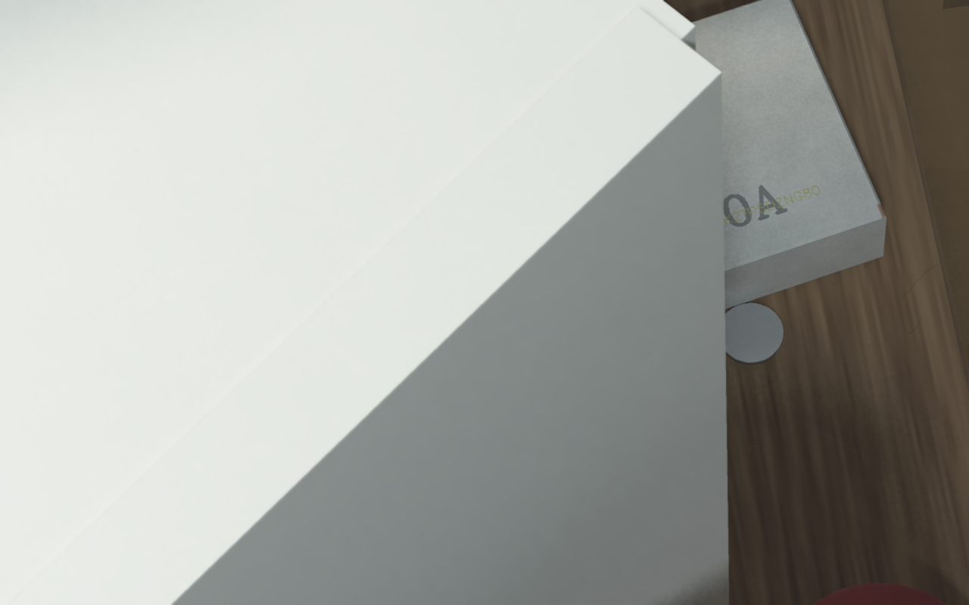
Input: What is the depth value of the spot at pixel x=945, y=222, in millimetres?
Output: Around 1771 mm.
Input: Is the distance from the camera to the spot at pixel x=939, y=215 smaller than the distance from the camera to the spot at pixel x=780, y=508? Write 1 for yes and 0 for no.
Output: 0
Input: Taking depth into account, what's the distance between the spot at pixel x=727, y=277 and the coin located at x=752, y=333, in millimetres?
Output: Around 23 mm.
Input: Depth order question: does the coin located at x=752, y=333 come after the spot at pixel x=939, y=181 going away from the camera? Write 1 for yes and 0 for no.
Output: 0
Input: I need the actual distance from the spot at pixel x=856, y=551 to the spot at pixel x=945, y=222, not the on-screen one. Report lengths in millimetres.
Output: Around 867 mm.
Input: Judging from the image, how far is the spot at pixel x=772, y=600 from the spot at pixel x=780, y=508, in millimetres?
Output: Around 28 mm.
